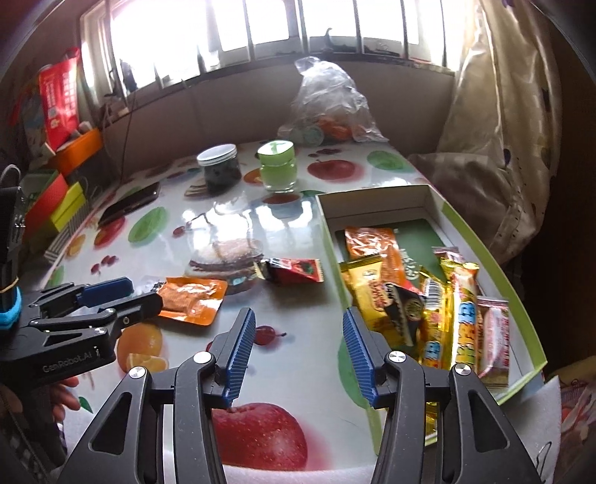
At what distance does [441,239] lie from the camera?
0.223 metres

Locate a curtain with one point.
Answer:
[499,123]

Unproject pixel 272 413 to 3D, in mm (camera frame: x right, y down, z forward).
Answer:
(-18, 114, 134)

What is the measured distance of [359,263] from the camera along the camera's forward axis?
0.188 meters

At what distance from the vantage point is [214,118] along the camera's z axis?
0.516 meters

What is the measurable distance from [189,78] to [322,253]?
60.8 centimetres

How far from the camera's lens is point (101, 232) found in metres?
0.341

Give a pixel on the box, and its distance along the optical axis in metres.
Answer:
(376,199), 0.254 metres

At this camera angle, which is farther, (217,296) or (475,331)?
(217,296)

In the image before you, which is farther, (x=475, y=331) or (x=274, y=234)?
(x=274, y=234)

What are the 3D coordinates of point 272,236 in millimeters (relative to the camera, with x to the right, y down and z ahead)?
(-28, -20, 264)

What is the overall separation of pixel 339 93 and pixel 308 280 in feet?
1.241

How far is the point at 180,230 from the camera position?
298 mm

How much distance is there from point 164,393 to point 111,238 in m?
0.394

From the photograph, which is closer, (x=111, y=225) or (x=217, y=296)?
(x=217, y=296)

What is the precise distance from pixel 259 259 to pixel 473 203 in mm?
529

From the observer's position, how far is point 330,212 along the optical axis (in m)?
0.259

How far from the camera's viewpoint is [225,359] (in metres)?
0.076

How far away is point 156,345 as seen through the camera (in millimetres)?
175
